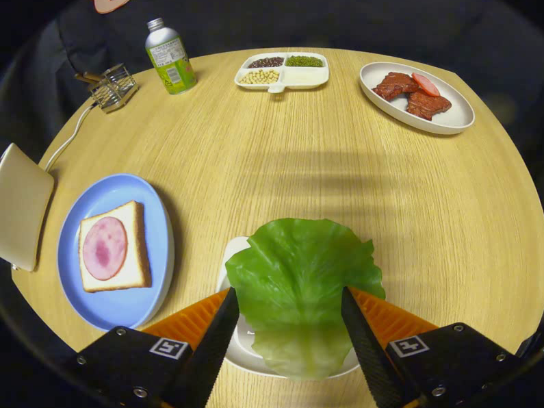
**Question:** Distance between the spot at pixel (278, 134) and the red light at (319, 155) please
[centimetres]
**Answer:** I'd need a view that shows the red light, and this one doesn't.

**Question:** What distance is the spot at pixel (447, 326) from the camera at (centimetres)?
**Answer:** ~6.1 cm

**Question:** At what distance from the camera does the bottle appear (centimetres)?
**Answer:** ~27.3 cm

